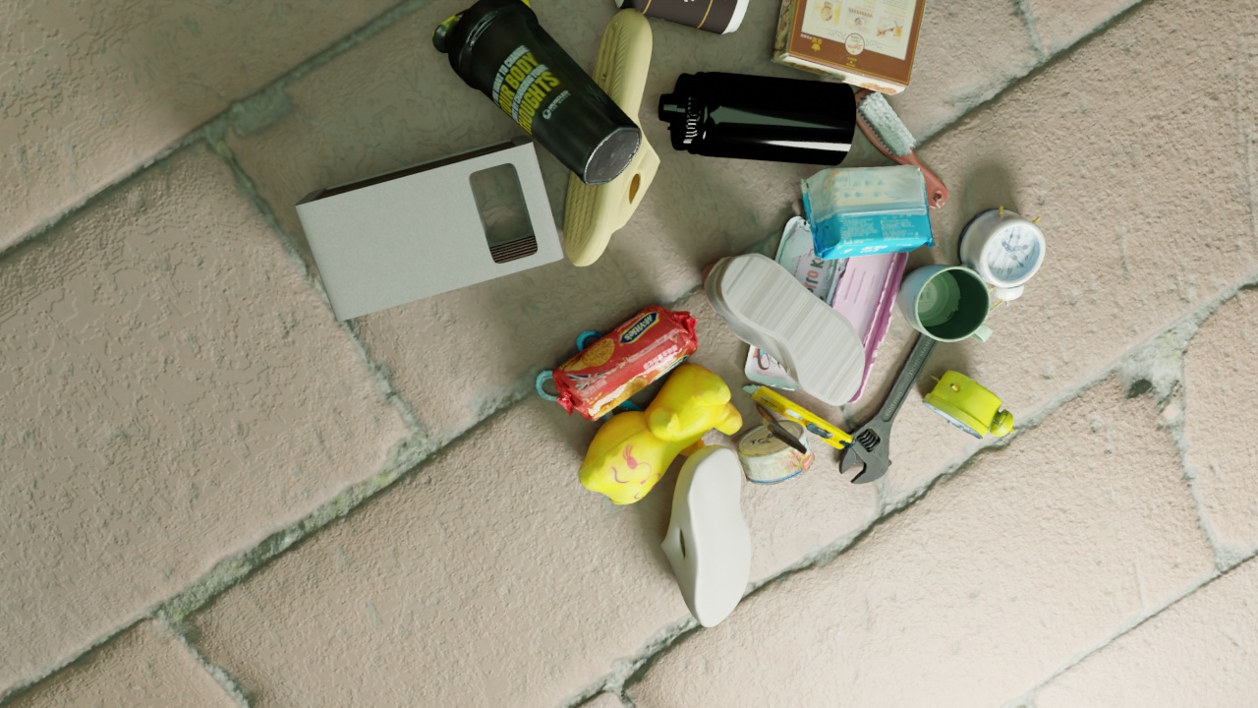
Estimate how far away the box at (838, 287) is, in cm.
105.5
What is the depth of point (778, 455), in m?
1.047
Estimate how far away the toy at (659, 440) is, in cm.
102.6
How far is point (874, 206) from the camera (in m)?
0.958
